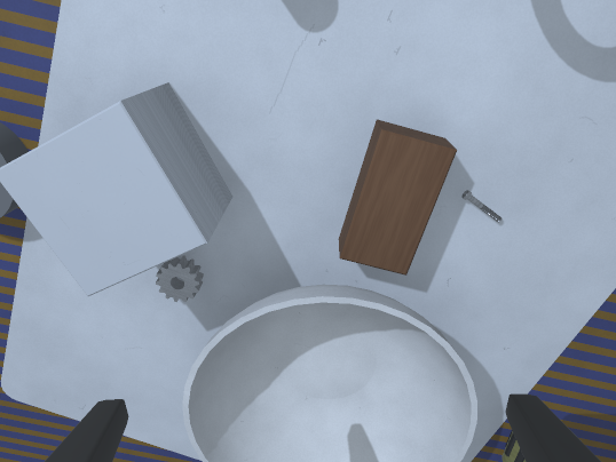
- Report the distance the bowl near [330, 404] lies ahead of the fingertips along the gripper's heading. Round it.
- 5 inches ahead.
- Report the distance the block near [120, 190] lies ahead of the fingertips along the gripper's heading. Round it.
- 3 inches ahead.
- Report the distance the bolt lies ahead of the fingertips along the gripper's heading. Round it.
- 5 inches ahead.
- Report the distance the gear lies ahead of the fingertips along the gripper's heading. Round it.
- 5 inches ahead.
- Report the distance pixel [310, 222] lies ahead of the fingertips along the gripper's heading. Round it.
- 5 inches ahead.
- Report the distance the block near [394, 197] lies ahead of the fingertips along the gripper's heading. Round it.
- 4 inches ahead.
